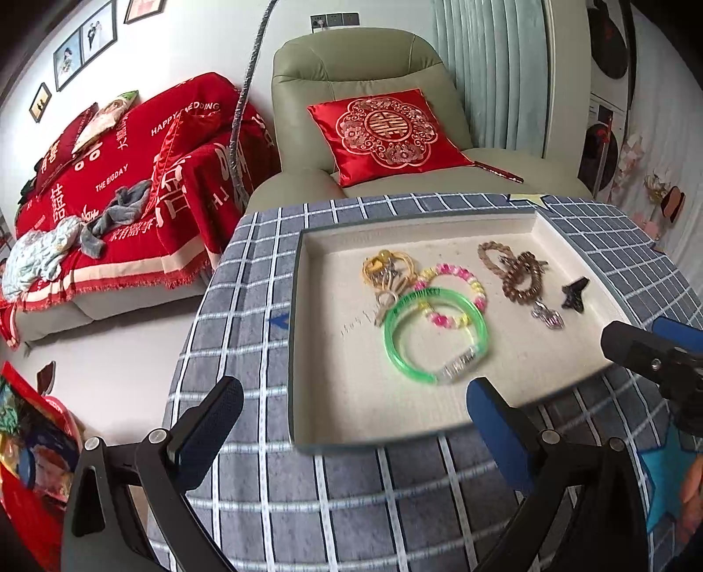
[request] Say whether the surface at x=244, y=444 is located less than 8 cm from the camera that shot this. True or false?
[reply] False
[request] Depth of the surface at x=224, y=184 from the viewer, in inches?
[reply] 26.1 in
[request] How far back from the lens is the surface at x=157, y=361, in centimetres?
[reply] 87.1 cm
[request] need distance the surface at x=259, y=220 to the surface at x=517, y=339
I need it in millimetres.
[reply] 357 mm
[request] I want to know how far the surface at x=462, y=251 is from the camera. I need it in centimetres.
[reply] 26.8 cm
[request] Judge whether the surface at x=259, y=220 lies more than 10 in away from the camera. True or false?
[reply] True
